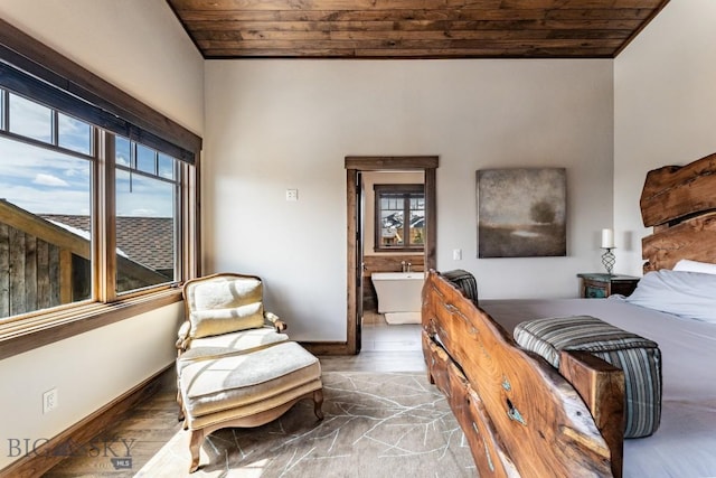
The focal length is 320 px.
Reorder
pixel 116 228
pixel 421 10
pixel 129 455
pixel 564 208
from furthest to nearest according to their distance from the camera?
1. pixel 564 208
2. pixel 421 10
3. pixel 116 228
4. pixel 129 455

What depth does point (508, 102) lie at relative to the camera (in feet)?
10.9

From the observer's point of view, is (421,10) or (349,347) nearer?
(421,10)

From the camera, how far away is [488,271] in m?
3.36

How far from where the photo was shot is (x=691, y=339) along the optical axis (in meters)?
1.57

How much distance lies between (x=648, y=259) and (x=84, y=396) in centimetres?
447

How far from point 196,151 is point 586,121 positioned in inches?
159

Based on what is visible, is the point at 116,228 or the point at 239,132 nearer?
the point at 116,228

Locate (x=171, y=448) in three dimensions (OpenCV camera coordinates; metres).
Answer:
(-1.12, 1.25, 1.90)

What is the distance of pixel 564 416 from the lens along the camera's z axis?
72 cm

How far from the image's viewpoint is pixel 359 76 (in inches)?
130

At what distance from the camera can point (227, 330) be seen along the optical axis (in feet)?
8.55

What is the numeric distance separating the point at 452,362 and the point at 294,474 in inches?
41.0

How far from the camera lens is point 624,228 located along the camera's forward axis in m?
3.19

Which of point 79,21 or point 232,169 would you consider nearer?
point 79,21

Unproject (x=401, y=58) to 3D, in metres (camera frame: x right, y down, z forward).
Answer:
(0.45, -1.87, 3.29)

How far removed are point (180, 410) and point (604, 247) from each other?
12.9ft

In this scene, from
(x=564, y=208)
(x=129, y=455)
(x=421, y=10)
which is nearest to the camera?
(x=129, y=455)

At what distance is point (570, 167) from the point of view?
333 cm

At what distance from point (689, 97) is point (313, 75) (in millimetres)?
3245

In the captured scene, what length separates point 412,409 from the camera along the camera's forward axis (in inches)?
90.5

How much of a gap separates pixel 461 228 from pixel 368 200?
301 centimetres

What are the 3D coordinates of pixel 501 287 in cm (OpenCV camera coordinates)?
(152, 51, 336)
